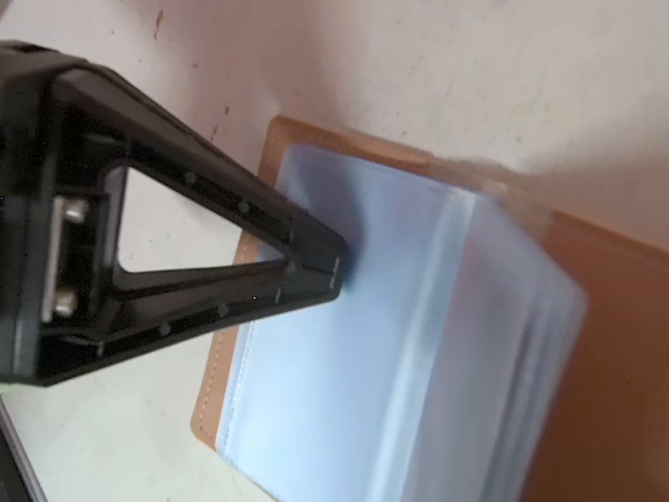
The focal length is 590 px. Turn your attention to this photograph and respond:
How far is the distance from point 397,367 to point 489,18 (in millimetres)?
83

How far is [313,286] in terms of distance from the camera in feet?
0.519

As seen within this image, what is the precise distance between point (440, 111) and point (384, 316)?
5.2 centimetres

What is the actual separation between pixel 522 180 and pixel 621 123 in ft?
0.072

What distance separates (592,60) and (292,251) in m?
0.079

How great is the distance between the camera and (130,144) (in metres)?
0.129

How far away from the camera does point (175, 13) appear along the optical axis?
21.6cm

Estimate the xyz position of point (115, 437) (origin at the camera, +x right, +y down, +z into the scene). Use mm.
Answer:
(-98, 77, 257)

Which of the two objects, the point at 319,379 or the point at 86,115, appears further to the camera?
the point at 319,379

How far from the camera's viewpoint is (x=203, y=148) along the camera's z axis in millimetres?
139

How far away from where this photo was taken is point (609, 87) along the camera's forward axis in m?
0.117

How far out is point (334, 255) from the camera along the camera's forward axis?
0.158 m

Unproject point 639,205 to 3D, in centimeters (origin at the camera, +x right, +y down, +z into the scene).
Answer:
(5.7, -0.8, 11.5)

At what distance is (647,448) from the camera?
0.115m

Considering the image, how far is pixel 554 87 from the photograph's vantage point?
0.123 meters

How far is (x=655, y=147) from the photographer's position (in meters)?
0.112

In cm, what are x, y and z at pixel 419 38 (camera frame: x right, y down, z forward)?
(2.0, -4.9, 14.5)

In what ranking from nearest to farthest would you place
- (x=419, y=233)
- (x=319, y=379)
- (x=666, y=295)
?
(x=666, y=295) → (x=419, y=233) → (x=319, y=379)

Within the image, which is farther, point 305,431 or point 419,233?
point 305,431

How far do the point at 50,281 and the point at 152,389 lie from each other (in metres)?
0.120

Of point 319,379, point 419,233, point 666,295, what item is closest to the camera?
point 666,295
